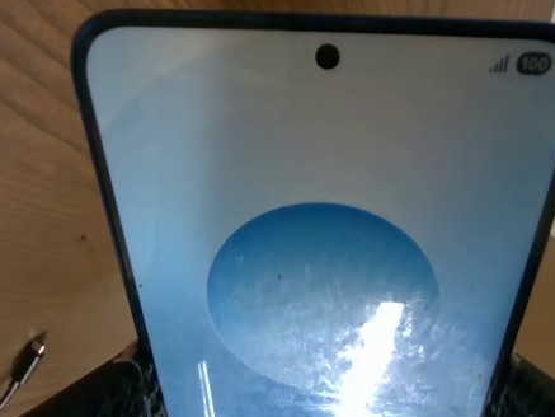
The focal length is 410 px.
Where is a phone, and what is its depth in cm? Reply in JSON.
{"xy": [332, 151], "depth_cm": 6.6}
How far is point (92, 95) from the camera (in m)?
0.063
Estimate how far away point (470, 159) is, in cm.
6.6
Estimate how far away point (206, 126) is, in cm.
6.4
